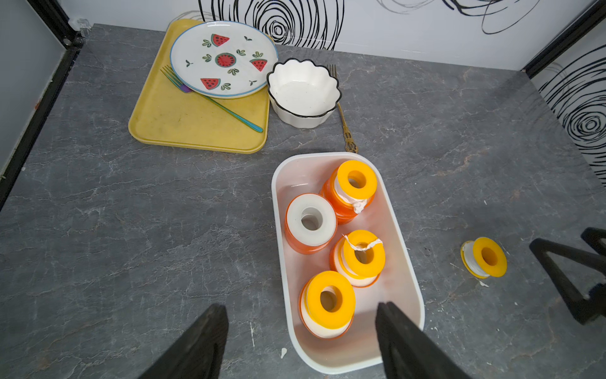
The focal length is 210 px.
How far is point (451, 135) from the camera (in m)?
0.47
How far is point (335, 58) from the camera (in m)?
0.51
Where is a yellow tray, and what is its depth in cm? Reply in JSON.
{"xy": [175, 119], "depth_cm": 37.3}
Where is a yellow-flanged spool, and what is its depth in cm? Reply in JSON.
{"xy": [484, 261], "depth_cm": 34.7}
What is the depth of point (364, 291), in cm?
30.9
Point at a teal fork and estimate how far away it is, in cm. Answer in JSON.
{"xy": [167, 70], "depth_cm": 40.2}
